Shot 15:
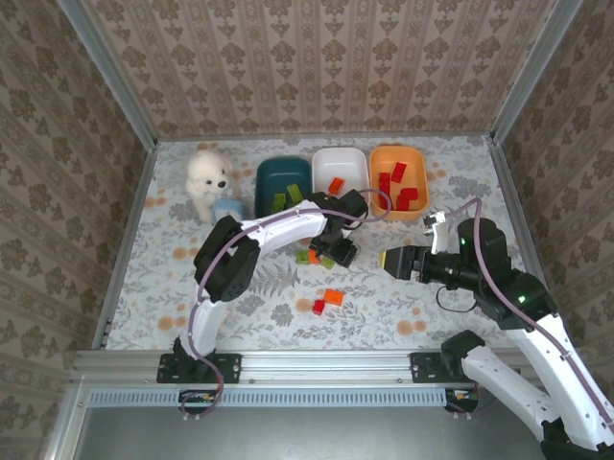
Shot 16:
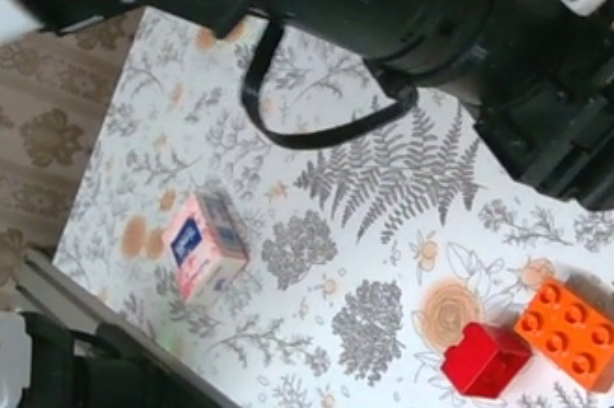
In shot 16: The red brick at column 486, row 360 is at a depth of 34.9 cm.
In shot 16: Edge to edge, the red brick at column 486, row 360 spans 4.1 cm.
